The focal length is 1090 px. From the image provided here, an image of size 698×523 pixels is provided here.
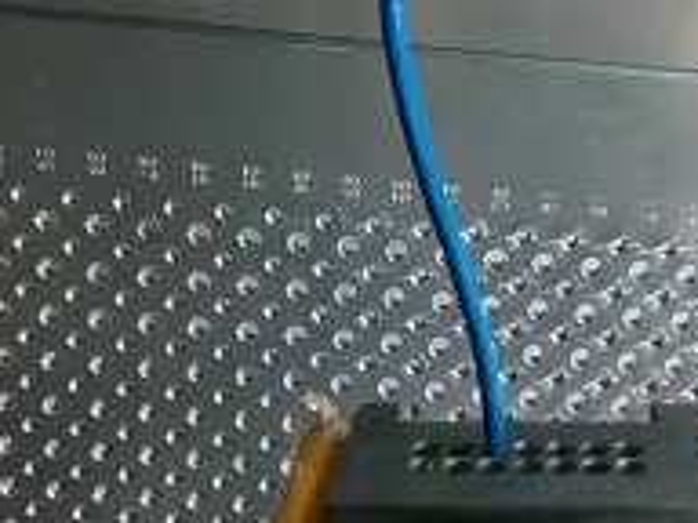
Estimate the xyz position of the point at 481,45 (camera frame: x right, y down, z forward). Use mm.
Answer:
(51, -83, 422)

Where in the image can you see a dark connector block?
[528, 470]

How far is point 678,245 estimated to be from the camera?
0.43 meters

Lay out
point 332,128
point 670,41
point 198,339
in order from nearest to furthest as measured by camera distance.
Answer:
point 670,41 → point 332,128 → point 198,339

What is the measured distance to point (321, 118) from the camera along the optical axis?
43.8 centimetres

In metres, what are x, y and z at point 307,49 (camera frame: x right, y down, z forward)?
(-0.015, -0.081, 0.432)

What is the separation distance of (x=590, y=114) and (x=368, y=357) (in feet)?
0.45

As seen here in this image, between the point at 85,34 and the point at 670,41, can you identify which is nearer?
the point at 670,41

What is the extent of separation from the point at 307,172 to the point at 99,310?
10.5 cm

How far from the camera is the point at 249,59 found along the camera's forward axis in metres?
0.44

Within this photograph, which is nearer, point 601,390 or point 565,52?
point 565,52

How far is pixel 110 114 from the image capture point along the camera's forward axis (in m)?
0.45

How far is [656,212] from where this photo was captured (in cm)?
42.9

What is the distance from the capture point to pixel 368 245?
17.67 inches

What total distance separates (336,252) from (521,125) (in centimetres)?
9.1

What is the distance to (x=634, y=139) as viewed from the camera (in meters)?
0.42

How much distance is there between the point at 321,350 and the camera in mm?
463

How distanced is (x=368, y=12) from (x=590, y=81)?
89 millimetres
